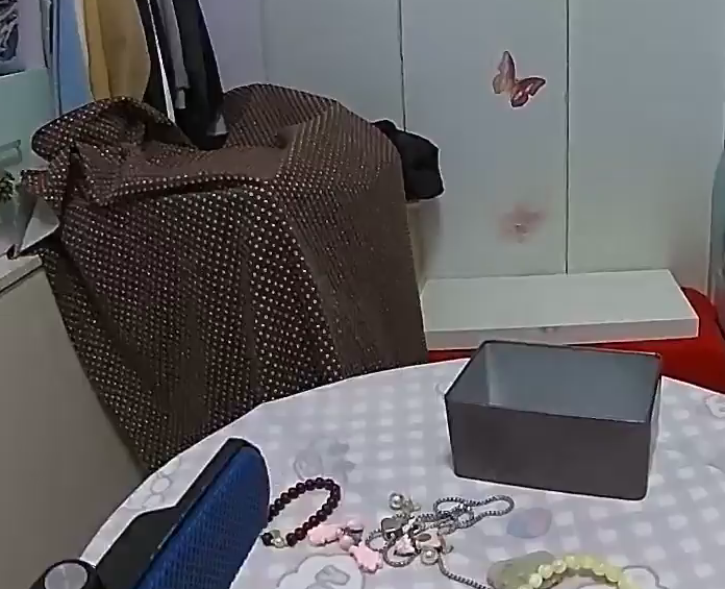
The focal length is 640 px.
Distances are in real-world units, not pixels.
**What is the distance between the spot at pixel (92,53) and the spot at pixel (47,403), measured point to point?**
I get 62.3 centimeters.

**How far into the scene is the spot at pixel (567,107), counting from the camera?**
142.5 centimeters, roughly.

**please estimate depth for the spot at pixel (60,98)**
Depth: 107.6 centimeters.

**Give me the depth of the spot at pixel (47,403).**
Somewhere near 97.3 centimeters.

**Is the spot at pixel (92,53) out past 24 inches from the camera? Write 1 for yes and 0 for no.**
1

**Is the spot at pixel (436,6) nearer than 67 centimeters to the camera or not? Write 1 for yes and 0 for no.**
0

